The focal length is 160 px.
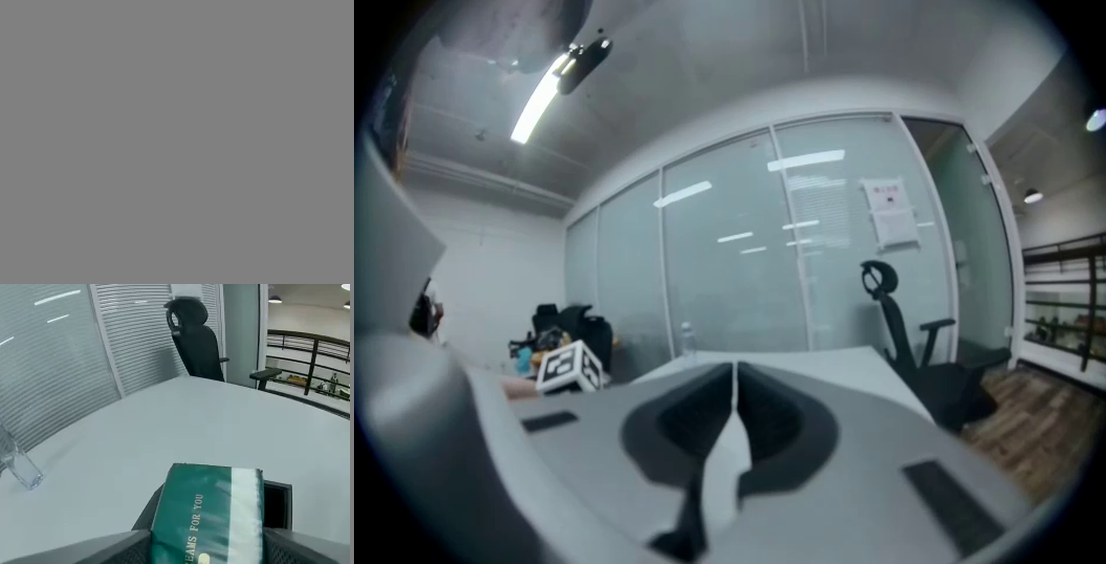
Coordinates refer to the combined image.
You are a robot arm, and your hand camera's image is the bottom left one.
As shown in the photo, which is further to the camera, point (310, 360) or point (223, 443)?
point (310, 360)

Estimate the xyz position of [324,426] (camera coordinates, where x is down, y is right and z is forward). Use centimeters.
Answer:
(-1.4, 40.9, 32.5)

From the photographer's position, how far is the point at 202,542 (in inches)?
2.60

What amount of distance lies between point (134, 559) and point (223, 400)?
0.55 m

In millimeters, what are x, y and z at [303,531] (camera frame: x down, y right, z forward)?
(147, 180, 143)

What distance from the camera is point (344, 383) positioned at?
5.374ft

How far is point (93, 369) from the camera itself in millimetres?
880

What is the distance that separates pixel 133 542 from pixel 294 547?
0.07 meters

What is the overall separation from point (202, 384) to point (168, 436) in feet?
1.35

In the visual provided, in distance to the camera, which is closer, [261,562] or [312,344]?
[261,562]

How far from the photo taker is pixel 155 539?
7.2cm

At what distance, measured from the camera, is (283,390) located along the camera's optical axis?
2172mm

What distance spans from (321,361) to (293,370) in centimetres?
43.9

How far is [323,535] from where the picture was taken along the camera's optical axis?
12.6cm

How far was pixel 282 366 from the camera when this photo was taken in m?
2.15

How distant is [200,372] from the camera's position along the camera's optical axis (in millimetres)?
980

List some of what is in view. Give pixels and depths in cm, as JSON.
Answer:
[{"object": "green-and-white tissue pack", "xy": [192, 535], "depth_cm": 7.1}]

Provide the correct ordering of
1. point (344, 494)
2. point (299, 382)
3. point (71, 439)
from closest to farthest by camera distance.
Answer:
point (344, 494)
point (71, 439)
point (299, 382)
